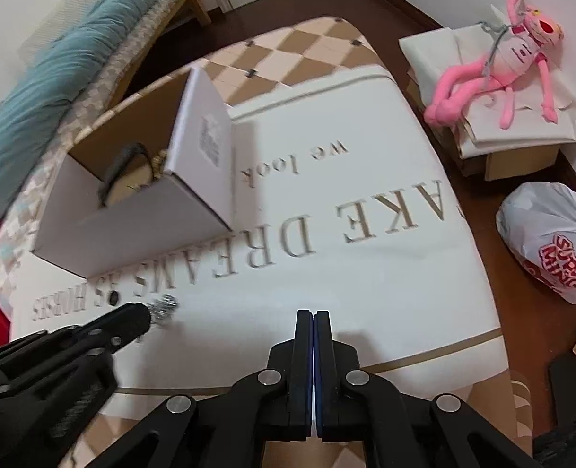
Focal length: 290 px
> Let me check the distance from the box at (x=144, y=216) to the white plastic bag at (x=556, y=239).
Just about 23.1 inches.
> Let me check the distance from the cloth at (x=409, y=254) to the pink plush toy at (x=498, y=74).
Just about 24.3 inches.
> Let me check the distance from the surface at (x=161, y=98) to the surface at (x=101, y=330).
Just about 7.5 inches.
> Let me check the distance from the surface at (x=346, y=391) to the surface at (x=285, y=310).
Just about 3.7 inches.
